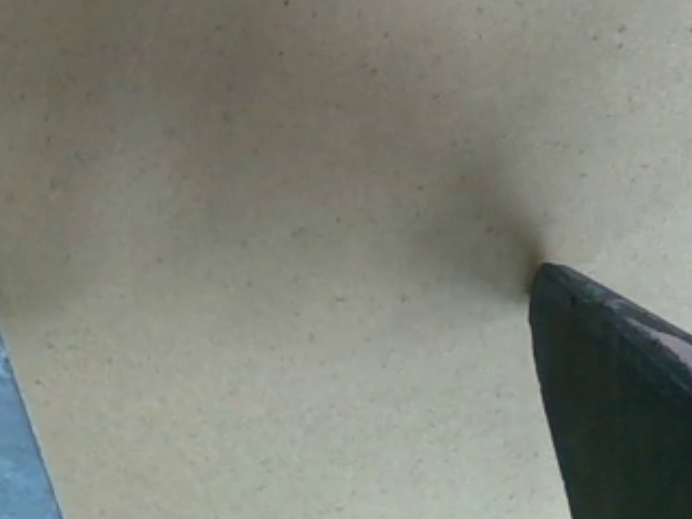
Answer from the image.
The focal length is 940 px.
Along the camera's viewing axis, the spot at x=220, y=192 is 0.147 meters out.
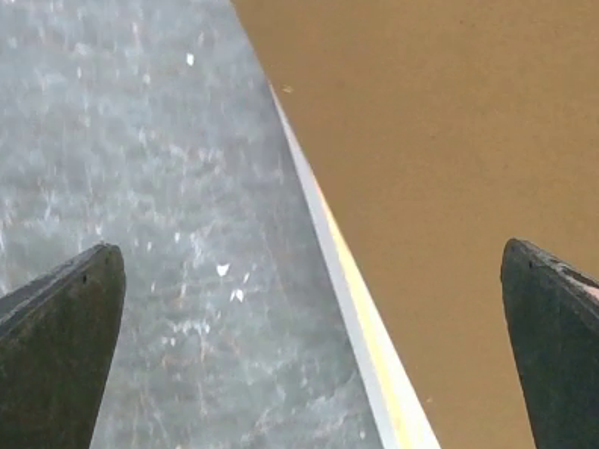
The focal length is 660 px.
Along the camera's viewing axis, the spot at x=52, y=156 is 0.489 meters out.
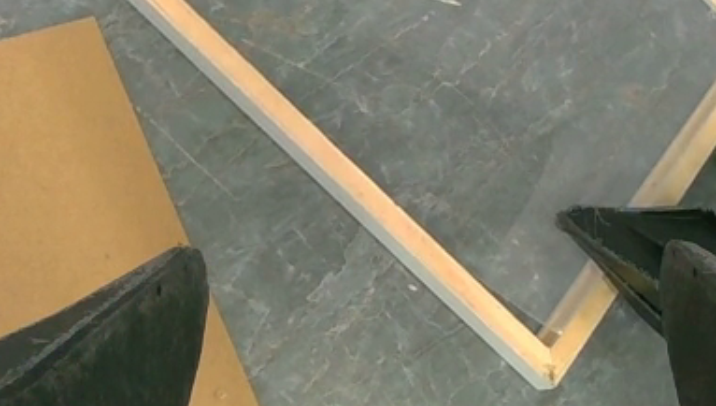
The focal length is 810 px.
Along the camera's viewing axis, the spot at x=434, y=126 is 0.487 meters out.
